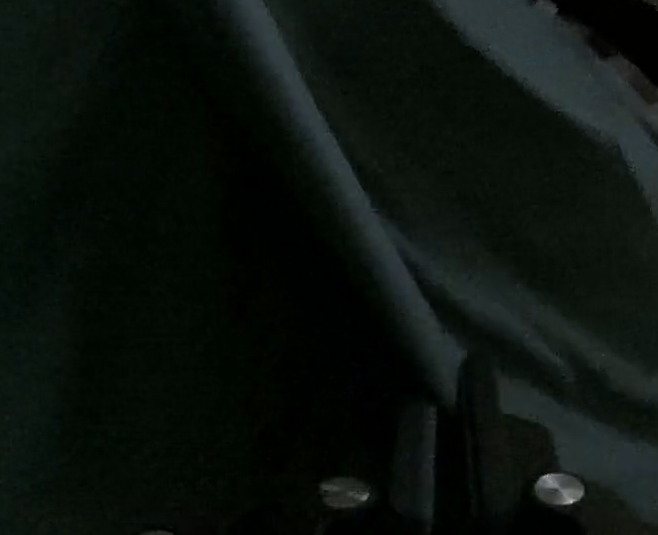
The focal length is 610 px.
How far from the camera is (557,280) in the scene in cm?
19.1

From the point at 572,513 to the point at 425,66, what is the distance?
0.484 ft

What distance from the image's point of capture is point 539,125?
0.609ft

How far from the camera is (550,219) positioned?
7.44 inches

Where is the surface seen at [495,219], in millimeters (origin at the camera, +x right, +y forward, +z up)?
(52, 187, 15)

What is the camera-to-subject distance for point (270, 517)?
0.242ft

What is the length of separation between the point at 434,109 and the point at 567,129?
4.6 cm

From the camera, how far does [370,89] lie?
0.595 feet

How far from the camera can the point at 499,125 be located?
185 millimetres

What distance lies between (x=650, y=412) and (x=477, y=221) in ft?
0.305

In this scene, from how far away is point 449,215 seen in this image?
0.184m

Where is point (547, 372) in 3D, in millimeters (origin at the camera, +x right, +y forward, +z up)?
(66, 179, -34)

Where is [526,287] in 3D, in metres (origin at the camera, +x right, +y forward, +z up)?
(0.063, 0.188, -0.007)

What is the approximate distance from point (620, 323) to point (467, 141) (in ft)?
0.278

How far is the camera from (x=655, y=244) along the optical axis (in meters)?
0.196

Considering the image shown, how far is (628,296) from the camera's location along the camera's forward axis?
0.196 m
